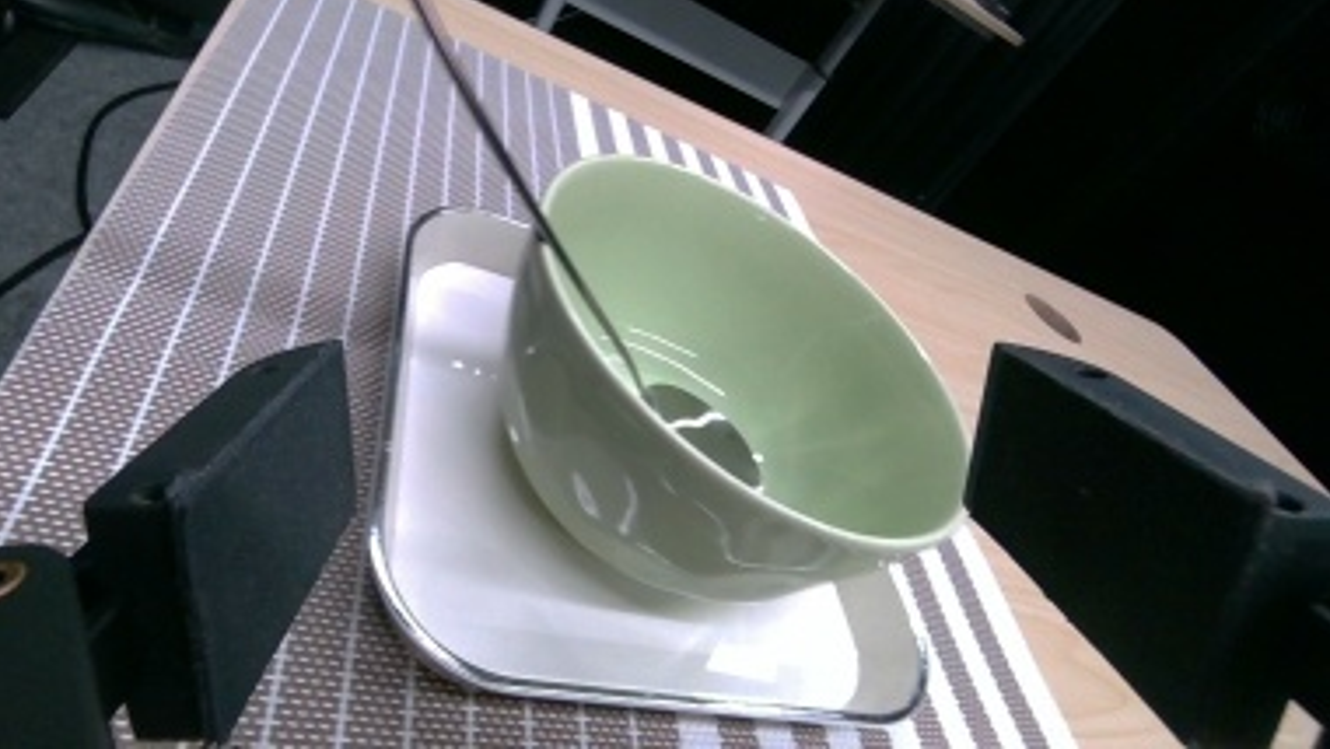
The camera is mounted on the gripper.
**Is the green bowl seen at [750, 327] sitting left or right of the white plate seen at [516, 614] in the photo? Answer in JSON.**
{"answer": "right"}

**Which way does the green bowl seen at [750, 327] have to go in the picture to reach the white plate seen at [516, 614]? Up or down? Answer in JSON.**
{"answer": "down"}

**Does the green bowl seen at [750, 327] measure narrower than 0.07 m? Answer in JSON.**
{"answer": false}

